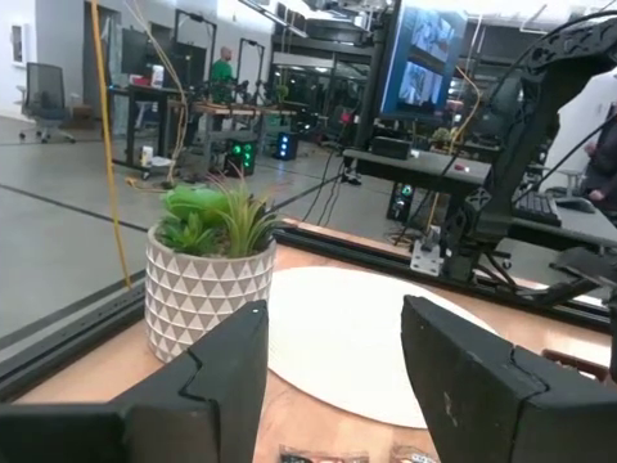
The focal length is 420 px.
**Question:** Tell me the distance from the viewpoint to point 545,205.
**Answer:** 1.33 meters

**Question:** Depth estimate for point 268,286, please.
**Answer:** 0.43 meters

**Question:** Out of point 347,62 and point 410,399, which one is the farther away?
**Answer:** point 347,62

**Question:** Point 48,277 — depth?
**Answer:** 2.16 meters

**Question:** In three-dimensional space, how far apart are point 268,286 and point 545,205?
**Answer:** 1.20 meters

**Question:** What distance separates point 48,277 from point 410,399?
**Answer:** 2.29 meters

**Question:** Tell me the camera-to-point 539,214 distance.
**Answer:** 1.19 meters

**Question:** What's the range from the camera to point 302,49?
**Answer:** 5.28 meters

